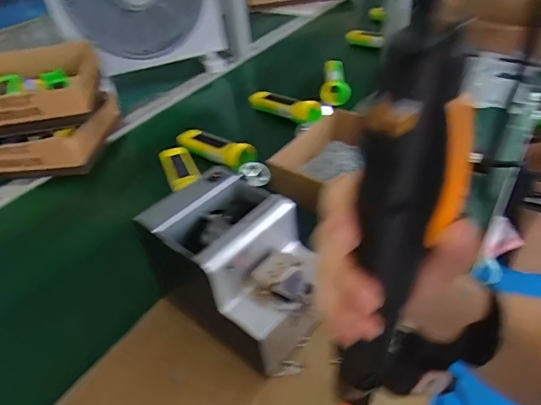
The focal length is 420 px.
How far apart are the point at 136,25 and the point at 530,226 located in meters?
1.24

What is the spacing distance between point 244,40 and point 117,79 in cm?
34.3

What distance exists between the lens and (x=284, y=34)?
1.48m

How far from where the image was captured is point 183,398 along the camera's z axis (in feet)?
1.51

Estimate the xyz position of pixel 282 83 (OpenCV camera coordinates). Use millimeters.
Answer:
(47, -473, 1675)

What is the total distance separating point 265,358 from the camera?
1.565ft

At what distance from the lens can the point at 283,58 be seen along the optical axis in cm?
158.2

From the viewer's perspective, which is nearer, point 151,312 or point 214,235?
point 214,235

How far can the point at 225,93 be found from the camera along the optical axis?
1155 millimetres

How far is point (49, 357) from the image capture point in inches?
37.58

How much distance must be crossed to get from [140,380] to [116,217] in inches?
21.58

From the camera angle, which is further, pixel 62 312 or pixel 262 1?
pixel 262 1

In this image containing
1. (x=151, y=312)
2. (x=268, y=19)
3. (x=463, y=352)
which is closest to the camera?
(x=463, y=352)

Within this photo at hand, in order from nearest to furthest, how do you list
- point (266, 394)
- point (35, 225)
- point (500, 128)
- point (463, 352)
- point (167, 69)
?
point (463, 352) < point (266, 394) < point (500, 128) < point (35, 225) < point (167, 69)

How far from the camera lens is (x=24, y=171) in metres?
0.80

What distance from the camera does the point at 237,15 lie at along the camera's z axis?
1.08 meters

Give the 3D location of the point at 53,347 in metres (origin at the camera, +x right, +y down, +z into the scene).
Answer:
(-0.475, 0.319, 0.962)

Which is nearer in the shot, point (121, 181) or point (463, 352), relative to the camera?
point (463, 352)

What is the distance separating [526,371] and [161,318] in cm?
39.8

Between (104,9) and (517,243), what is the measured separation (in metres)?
1.33

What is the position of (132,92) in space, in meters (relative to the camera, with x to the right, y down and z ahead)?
(-0.334, -0.268, 1.053)

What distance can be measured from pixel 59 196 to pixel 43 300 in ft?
0.78

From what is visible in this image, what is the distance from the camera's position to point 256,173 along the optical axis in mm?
728
